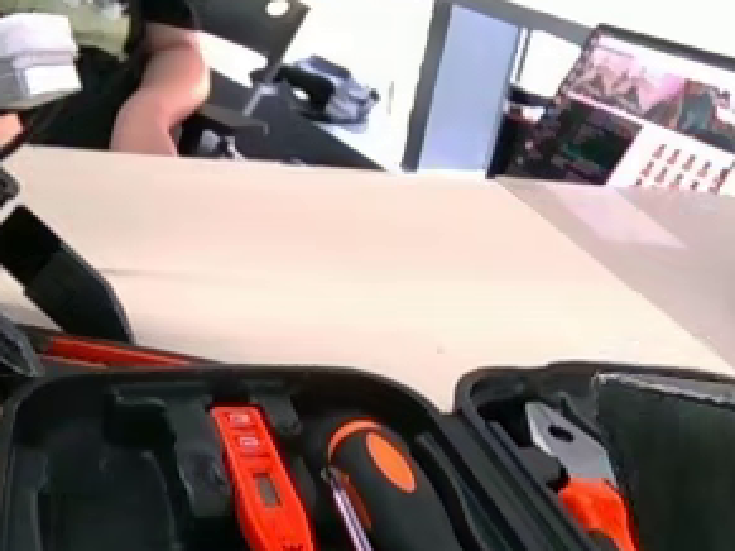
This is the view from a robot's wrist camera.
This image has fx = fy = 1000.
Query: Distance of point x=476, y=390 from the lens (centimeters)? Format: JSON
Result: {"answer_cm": 36.3}
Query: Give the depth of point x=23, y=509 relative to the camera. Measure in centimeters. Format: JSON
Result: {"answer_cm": 26.1}
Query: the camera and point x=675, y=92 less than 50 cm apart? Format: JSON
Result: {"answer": false}
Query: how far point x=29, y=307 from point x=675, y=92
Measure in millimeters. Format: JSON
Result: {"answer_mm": 753}
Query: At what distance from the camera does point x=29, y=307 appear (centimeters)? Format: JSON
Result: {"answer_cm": 40.6}
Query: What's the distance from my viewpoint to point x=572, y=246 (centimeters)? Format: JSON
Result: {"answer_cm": 64.5}
